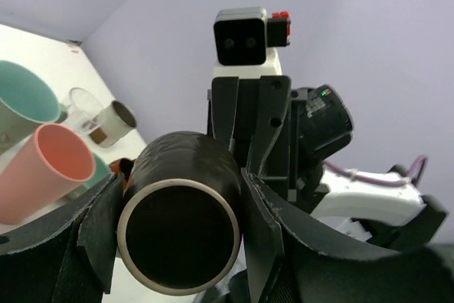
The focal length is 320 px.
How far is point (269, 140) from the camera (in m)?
0.213
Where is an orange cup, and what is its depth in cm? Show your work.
Position in the image: (33, 184)
Edges: (19, 150), (52, 201)
Apparent size = sqrt((52 - 19)^2 + (201 - 150)^2) = 61 px
True size ≈ 7.3 cm
Depth = focal length * true size / apparent size = 320 * 7.3 / 61 = 38.3 cm
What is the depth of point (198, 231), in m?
0.130
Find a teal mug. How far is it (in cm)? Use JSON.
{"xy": [1, 123], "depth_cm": 39.6}
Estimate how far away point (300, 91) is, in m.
0.259
